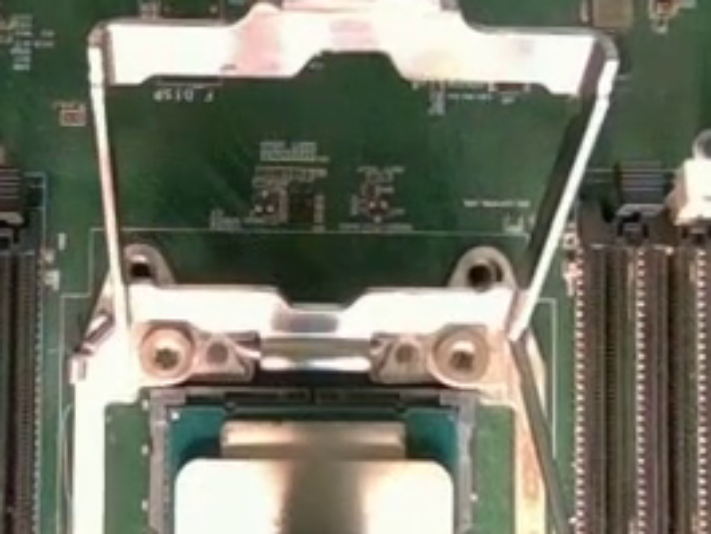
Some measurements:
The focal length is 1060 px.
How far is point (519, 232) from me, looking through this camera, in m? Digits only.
0.178
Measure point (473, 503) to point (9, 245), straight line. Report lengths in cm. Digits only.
8.5
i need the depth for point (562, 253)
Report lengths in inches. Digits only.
7.0
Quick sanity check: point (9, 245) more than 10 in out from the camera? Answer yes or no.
no
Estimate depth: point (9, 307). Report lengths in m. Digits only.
0.166
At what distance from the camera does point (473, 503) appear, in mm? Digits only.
178
